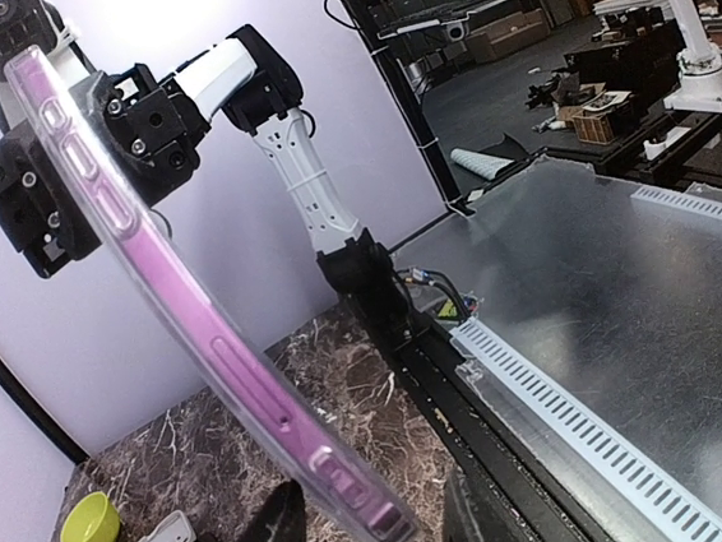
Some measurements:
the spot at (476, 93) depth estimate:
5.076 m
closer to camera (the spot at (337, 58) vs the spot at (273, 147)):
the spot at (273, 147)
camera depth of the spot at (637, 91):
2.634 m
